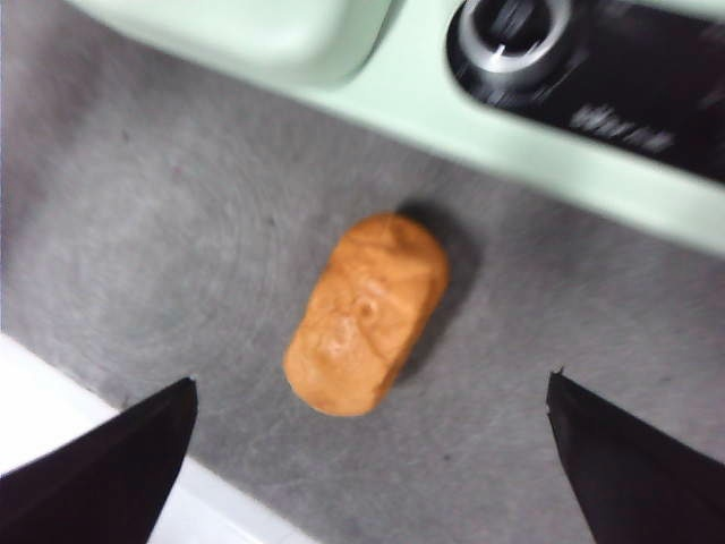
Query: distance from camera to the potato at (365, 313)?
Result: Maybe 0.207 m.
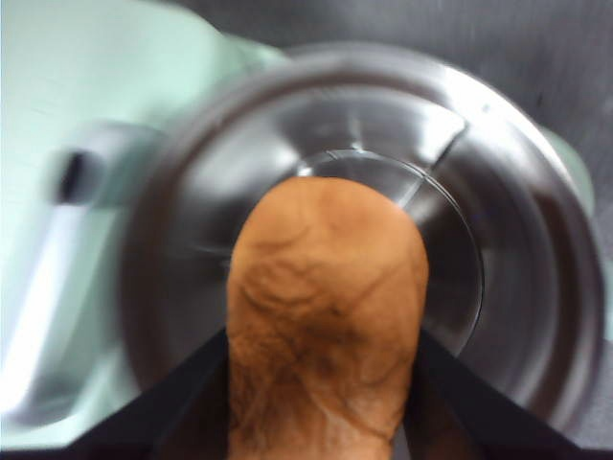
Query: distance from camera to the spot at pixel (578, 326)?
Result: Maybe 0.137 m.
